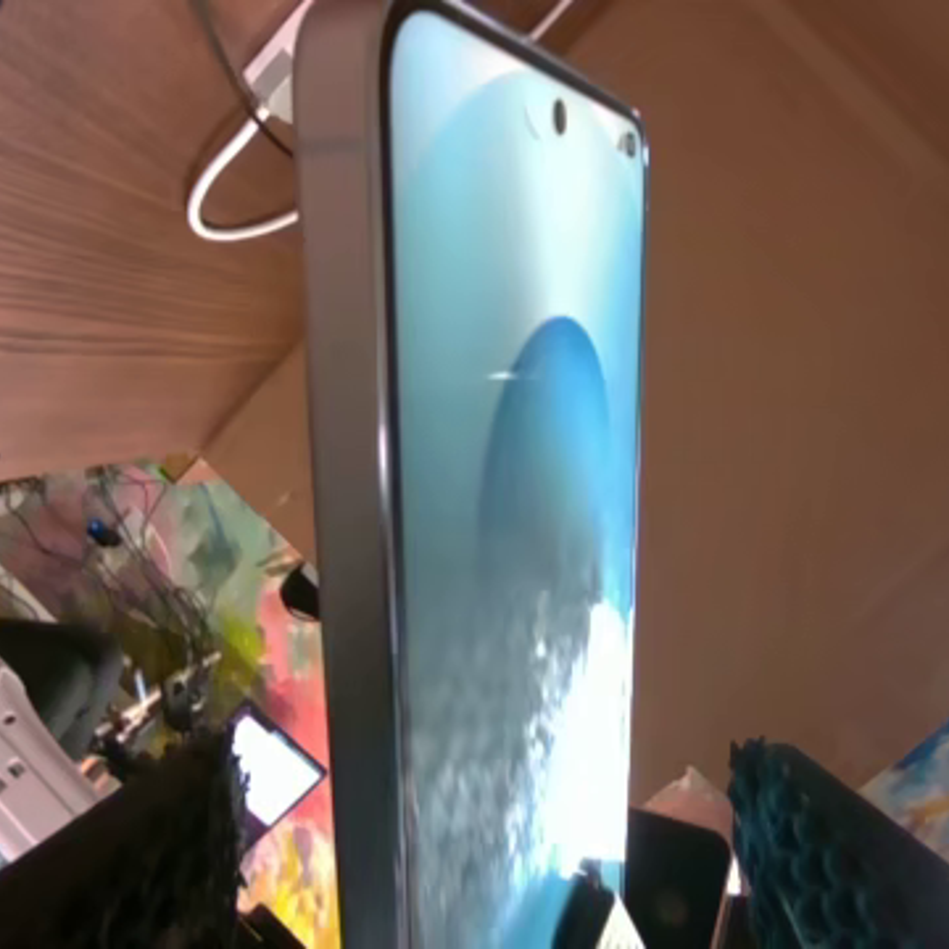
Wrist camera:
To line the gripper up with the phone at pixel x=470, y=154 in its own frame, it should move 0.2 cm left and 6.5 cm up.
